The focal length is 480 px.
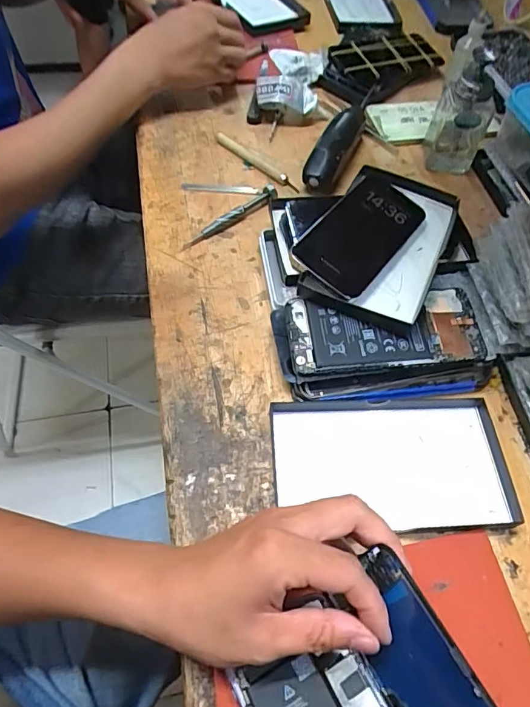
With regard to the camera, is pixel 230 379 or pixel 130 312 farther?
pixel 130 312

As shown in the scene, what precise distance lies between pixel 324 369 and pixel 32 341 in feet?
1.755

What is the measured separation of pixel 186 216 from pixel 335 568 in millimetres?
367

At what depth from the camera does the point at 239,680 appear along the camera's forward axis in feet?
0.921

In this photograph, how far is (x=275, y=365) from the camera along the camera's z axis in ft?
1.343

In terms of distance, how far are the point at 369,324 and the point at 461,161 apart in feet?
0.954

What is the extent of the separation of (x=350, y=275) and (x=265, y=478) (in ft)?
0.587

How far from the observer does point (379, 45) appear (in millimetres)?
579

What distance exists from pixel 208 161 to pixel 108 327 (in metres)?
0.339

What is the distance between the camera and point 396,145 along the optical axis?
0.557 meters

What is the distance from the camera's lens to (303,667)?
0.285 meters

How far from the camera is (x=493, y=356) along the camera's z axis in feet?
1.300

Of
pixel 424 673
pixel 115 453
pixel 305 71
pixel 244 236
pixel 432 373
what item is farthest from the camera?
pixel 115 453

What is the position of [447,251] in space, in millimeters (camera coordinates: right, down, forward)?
(171, -95, 445)

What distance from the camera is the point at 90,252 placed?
2.189 feet

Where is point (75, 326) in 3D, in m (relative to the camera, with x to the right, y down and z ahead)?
(-0.291, -0.041, 0.742)

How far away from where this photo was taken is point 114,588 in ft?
0.893

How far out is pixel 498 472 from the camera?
36.9 centimetres

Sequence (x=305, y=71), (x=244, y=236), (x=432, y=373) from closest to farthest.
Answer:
(x=432, y=373) < (x=244, y=236) < (x=305, y=71)

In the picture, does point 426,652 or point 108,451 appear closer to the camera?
point 426,652

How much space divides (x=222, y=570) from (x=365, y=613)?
0.265 feet

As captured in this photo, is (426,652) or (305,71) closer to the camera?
(426,652)

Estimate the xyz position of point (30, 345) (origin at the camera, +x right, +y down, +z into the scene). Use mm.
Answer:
(-351, -11, 721)
